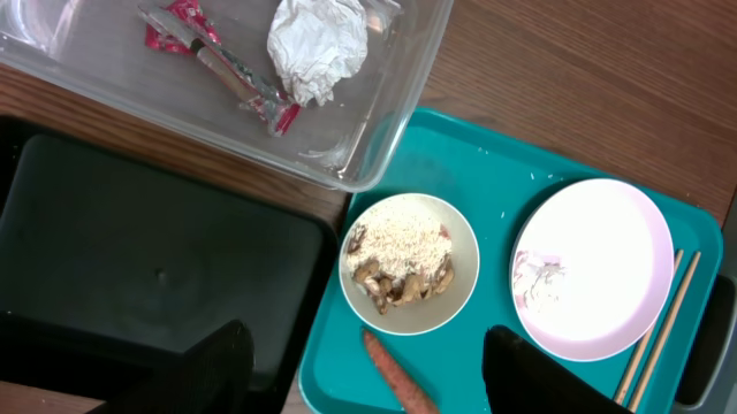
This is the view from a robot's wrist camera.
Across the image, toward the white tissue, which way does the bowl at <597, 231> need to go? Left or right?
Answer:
left
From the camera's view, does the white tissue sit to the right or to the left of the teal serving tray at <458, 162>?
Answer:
left
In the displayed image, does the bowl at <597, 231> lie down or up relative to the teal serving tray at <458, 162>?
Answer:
down
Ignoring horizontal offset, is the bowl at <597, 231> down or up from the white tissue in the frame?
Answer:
down
